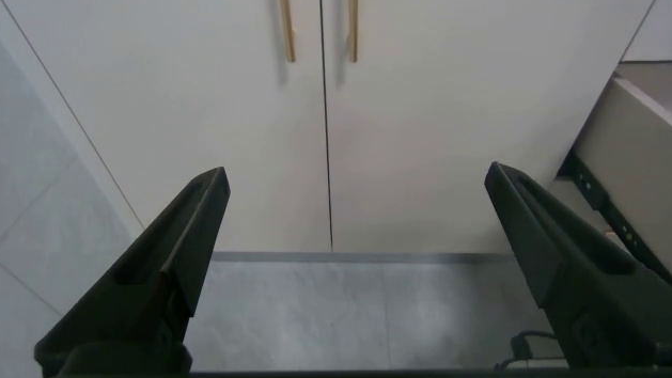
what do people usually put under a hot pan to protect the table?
a trivet
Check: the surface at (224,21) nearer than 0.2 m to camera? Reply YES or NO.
NO
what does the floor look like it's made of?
grey tile
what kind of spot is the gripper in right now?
indoors, facing a closed cupboard
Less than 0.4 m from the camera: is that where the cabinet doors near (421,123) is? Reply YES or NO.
NO
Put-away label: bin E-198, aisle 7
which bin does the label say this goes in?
E-198
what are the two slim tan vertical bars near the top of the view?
They look like the handles of a pair of cabinet doors.
